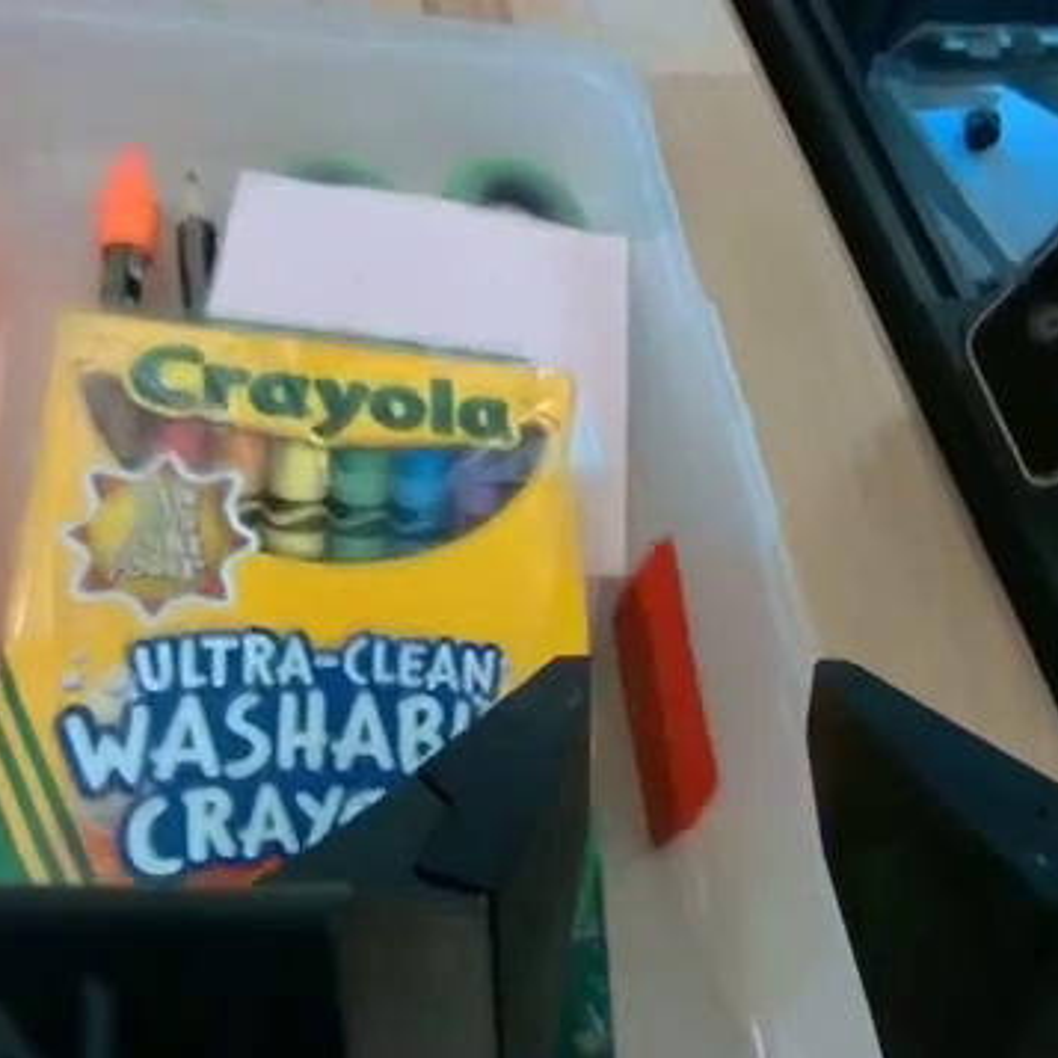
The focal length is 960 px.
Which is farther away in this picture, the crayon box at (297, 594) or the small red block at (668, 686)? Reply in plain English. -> Looking at the crayon box at (297, 594) and the small red block at (668, 686), the one further back is the small red block.
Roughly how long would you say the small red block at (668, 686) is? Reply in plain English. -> In the real world, the longest dimension of the small red block at (668, 686) is about 4.5 cm.
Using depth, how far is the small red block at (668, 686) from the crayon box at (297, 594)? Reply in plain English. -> Between the small red block at (668, 686) and the crayon box at (297, 594), the distance is 6.3 cm.
